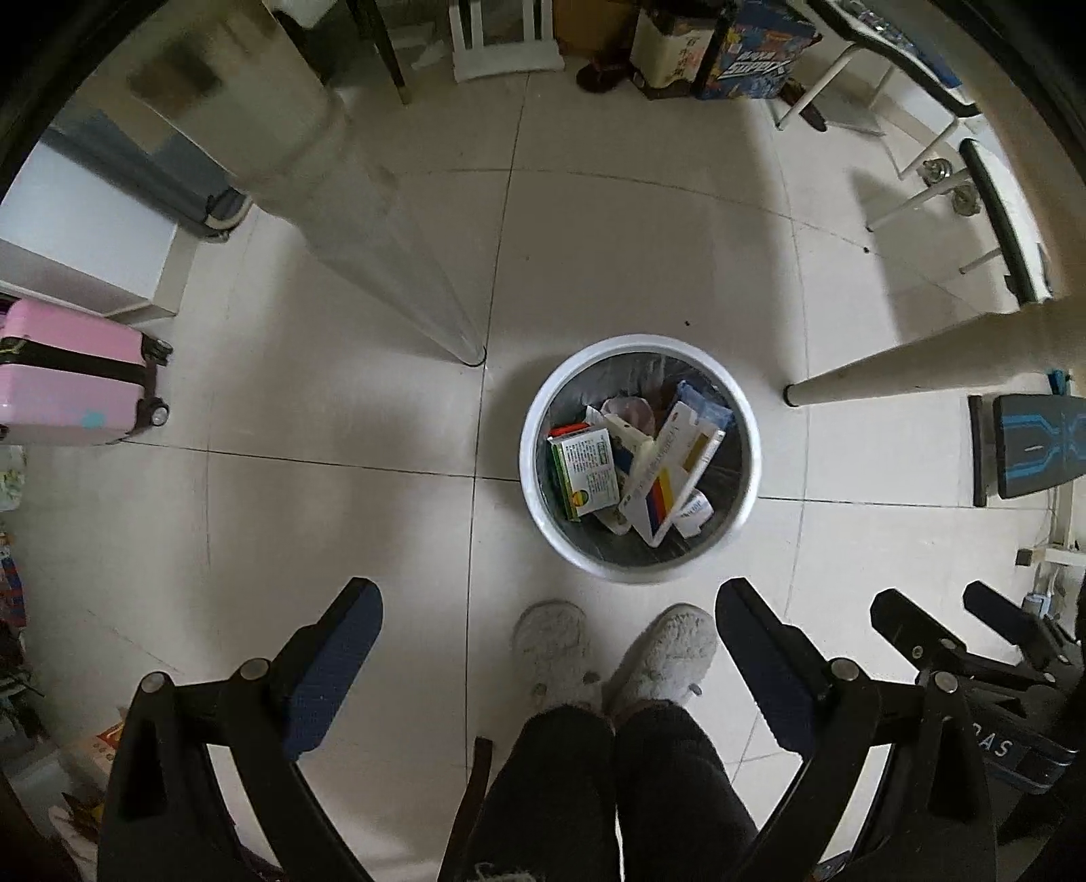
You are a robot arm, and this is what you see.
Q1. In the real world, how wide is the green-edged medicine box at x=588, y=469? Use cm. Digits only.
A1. 6.5

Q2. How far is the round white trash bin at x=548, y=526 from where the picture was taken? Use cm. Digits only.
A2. 39.5

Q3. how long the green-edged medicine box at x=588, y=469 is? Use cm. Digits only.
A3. 9.6

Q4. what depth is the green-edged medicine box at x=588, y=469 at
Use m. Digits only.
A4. 0.461

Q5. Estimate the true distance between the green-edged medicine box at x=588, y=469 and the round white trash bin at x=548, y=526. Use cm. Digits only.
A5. 9.7

